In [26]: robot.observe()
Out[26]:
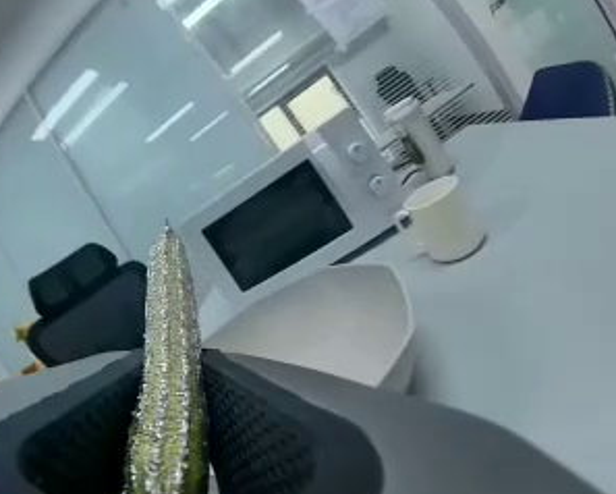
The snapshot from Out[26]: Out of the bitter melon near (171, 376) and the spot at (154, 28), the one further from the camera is the spot at (154, 28).
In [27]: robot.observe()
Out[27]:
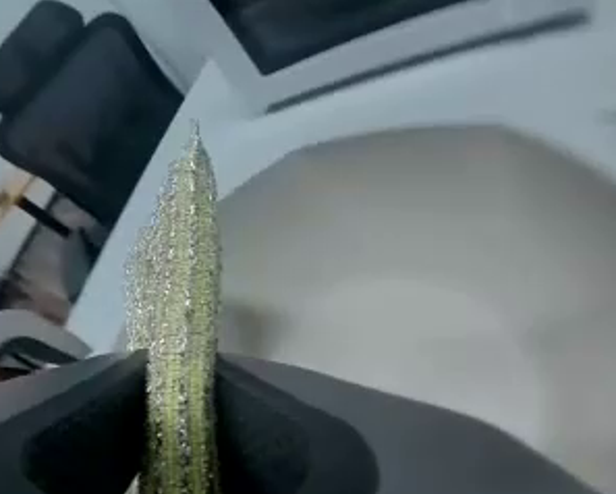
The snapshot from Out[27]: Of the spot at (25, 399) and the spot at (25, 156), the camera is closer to the spot at (25, 399).
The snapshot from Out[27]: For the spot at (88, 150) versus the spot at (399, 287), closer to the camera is the spot at (399, 287).
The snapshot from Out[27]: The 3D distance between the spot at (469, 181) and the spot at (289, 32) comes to 25 centimeters.
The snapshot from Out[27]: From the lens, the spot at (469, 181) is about 19 centimeters away.
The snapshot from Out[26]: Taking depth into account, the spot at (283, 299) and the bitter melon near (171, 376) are 40 centimeters apart.
